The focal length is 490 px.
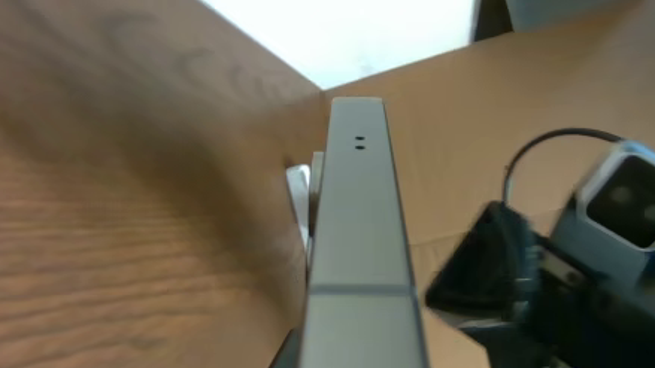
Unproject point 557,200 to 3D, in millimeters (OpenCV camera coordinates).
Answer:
(516, 37, 1052)

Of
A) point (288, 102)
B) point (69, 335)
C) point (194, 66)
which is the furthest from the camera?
point (288, 102)

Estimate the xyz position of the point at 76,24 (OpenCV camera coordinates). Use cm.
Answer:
(-18.6, -11.9, 37.3)

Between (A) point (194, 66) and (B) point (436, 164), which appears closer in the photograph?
(A) point (194, 66)

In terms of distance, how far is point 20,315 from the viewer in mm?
266

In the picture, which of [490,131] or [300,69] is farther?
[490,131]

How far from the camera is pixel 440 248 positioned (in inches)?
44.09

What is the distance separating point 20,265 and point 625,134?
1115 mm

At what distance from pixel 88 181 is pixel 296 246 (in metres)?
0.402

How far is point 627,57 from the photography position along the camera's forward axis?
3.331 feet

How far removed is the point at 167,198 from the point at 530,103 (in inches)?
35.67

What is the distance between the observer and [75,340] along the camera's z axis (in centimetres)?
29.5

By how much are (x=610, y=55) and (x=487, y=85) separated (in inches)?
10.78

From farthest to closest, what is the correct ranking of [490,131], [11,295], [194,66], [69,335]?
[490,131] > [194,66] > [69,335] > [11,295]

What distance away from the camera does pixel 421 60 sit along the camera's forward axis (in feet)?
3.789

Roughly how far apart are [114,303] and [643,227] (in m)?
0.322

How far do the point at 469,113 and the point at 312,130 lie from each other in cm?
38.3

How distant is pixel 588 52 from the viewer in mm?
1042

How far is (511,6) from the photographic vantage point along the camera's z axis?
1100mm

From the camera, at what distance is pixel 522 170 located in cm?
107.7

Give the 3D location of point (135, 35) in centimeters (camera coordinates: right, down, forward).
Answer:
(-17.2, -13.4, 44.7)

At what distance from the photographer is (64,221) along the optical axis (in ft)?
1.020

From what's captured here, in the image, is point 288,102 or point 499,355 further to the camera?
point 288,102
